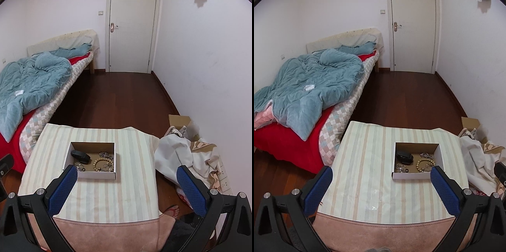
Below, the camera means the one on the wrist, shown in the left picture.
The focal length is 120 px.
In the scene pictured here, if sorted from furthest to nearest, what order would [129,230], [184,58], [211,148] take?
[184,58], [211,148], [129,230]

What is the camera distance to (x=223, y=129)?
61.2 centimetres

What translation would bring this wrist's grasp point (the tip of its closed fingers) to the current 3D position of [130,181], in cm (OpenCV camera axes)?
(1.6, 16.1, 27.8)

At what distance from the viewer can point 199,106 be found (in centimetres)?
90.0

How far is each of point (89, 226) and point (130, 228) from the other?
0.138 metres

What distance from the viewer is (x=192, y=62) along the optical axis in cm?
92.2

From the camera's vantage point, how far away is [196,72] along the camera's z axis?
2.878 ft

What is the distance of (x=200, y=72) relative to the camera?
2.696 ft

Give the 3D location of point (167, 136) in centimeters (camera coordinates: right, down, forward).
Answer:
(32.5, 8.3, 88.4)

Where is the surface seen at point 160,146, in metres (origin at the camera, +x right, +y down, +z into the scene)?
(0.276, 0.158, 0.905)

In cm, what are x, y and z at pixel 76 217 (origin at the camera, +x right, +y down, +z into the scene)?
(-17.1, 30.8, 28.9)

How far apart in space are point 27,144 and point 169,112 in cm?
149.5

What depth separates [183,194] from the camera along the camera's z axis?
646mm

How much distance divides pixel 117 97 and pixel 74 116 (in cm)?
64.2

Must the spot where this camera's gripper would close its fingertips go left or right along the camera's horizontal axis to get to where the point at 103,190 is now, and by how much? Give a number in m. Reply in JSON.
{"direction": "left", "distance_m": 0.083}

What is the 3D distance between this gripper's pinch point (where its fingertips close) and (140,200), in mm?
317

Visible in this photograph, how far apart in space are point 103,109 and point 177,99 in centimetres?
90.3

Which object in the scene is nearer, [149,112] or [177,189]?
[177,189]

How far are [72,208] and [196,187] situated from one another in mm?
416

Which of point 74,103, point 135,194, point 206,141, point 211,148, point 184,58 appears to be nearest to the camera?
point 135,194

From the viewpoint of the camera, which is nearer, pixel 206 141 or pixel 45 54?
pixel 206 141

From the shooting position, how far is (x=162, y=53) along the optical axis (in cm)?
166.0

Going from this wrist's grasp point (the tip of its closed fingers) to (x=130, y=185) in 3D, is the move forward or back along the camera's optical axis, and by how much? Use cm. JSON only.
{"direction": "forward", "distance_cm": 26.6}

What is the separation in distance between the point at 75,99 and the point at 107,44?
125.9cm

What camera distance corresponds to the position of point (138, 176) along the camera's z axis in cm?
42.0

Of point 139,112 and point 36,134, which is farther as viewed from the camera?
point 139,112

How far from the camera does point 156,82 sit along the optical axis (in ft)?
6.802
